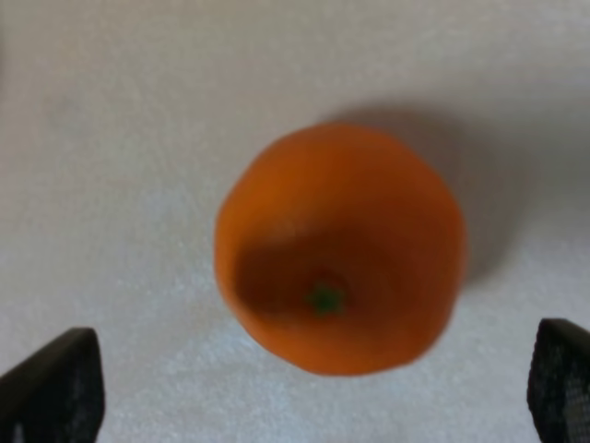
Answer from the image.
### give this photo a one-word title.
fruit

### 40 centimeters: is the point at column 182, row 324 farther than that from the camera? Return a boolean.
False

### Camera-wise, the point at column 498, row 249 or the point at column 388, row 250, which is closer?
The point at column 388, row 250 sits closer.

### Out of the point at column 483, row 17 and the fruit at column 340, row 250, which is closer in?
That would be the fruit at column 340, row 250.

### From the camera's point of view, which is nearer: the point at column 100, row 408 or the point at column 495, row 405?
The nearer one is the point at column 100, row 408.

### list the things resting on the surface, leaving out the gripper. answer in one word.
orange

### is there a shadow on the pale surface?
yes, there's a soft shadow on it.

